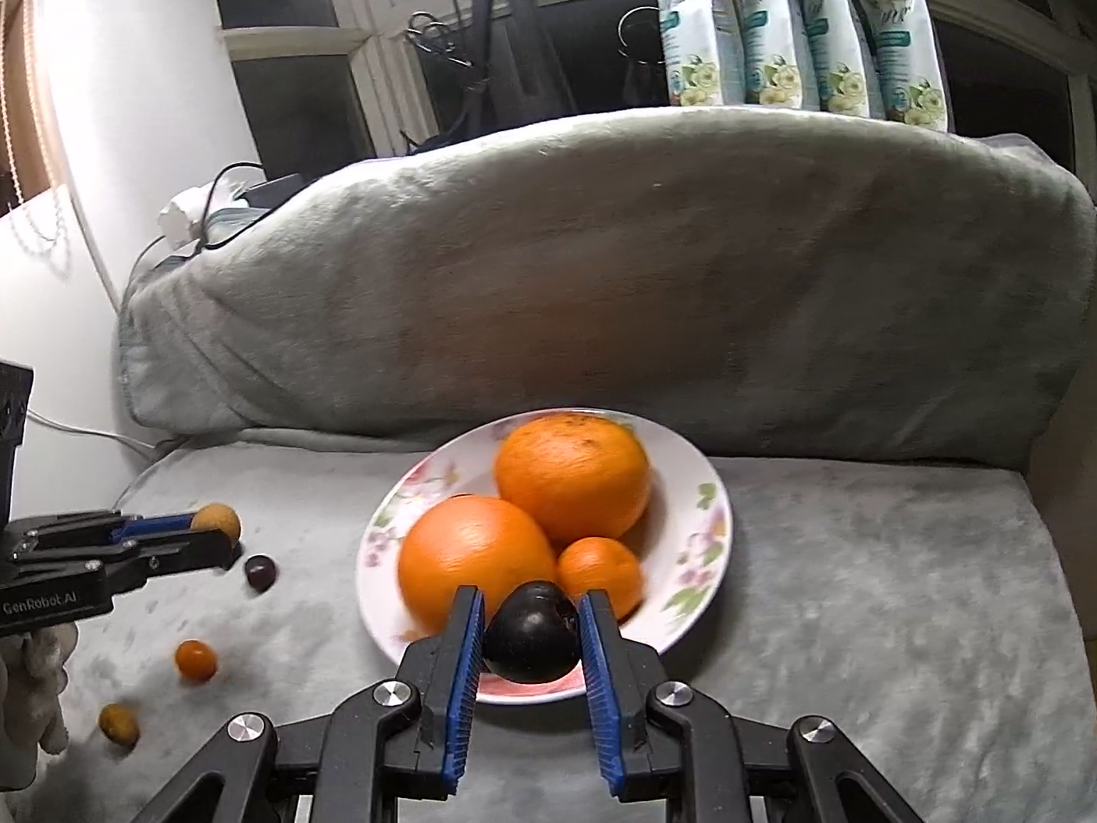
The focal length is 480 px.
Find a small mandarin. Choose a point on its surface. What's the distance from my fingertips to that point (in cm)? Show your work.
Where the fingertips would meet: at (529, 612), depth ≈ 12.9 cm
Small mandarin: at (599, 570), depth ≈ 18.6 cm
Forward = object depth − fingertip depth = 18.6 − 12.9 = 5.7 cm
Right of the fingertips ≈ 2.8 cm
Down from the fingertips ≈ -0.1 cm
Straight-line distance = √(forward² + right² + down²) = √(5.7² + 2.8² + (-0.1)²) = 6.4 cm
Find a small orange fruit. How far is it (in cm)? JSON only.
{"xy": [197, 660], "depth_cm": 21.6}
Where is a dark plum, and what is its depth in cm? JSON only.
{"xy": [532, 634], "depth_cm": 10.7}
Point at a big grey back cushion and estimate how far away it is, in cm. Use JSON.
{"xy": [640, 301], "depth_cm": 22.3}
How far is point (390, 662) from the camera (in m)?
0.212
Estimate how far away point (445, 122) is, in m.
0.863
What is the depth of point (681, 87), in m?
0.269
